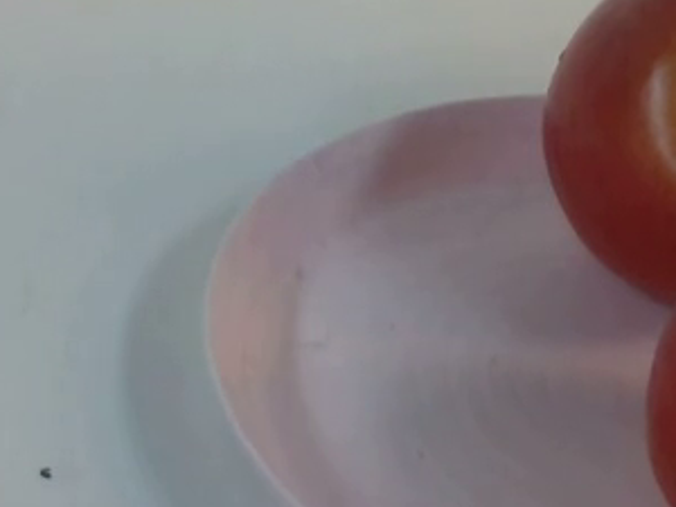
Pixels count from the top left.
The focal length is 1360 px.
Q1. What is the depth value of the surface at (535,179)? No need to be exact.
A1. 362 millimeters.

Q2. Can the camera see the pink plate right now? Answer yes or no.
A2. Yes.

